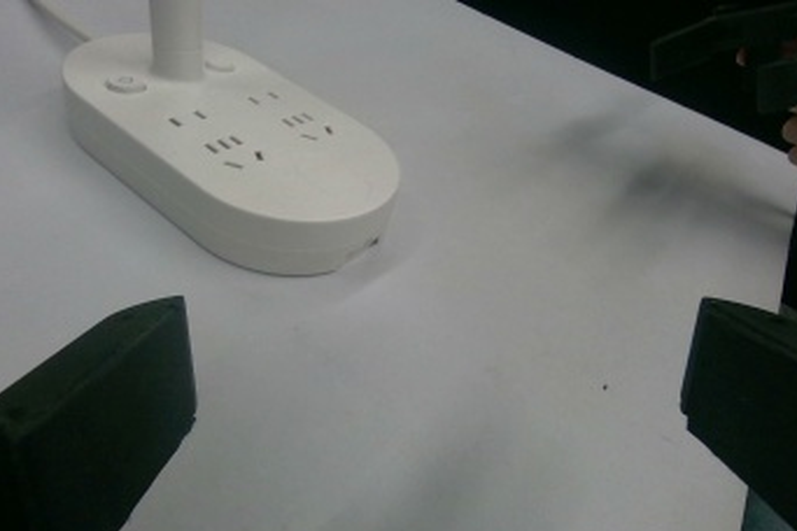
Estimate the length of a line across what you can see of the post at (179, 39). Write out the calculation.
Physical span ≈ 2.2 cm
Opposite edges: (153, 41), (202, 39)
Apparent span = √((202 − 153)² + (41 − 39)²) = 49 px
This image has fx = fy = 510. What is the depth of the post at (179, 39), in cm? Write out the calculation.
Depth = focal length × physical span ÷ apparent span = 510 × 2.2 ÷ 49 = 22.9 cm
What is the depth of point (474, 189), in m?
0.296
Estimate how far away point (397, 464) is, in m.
0.163
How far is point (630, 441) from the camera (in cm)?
19.2
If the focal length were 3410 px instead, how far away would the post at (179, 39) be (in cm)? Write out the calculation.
Depth = focal length × physical span ÷ apparent span = 3410 × 2.2 ÷ 49 = 153.1 cm
